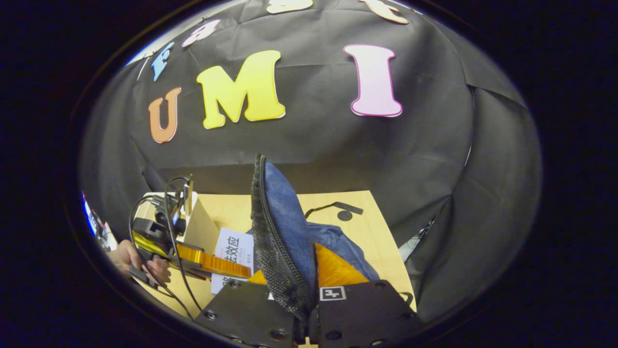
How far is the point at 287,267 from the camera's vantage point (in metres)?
0.070

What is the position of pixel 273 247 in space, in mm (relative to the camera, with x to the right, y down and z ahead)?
(-17, 35, 78)

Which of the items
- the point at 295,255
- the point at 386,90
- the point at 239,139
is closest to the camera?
the point at 295,255

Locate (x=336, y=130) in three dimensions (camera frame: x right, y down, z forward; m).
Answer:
(0.102, -0.225, 0.502)

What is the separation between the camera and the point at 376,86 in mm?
381

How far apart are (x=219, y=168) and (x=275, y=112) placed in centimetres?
35.9

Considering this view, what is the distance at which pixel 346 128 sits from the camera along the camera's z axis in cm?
49.6

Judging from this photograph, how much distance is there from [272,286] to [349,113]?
21.45 inches

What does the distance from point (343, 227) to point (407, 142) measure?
442 mm

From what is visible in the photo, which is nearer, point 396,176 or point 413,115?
point 413,115

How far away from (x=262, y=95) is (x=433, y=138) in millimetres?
685

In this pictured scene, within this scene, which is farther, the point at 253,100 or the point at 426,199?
the point at 426,199

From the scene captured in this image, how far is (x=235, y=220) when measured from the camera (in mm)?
575

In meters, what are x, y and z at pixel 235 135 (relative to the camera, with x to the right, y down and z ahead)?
(-0.266, -0.228, 0.526)

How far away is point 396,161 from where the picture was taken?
564 mm

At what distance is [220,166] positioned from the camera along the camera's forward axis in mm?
604

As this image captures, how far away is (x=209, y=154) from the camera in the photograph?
22.51 inches

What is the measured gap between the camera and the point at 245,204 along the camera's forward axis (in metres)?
0.657

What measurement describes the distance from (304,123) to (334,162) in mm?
197

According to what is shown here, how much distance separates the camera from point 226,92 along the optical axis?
0.420m

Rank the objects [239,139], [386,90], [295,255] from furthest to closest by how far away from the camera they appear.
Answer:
[239,139], [386,90], [295,255]

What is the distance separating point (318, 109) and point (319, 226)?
422 mm

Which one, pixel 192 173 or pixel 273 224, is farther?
pixel 192 173
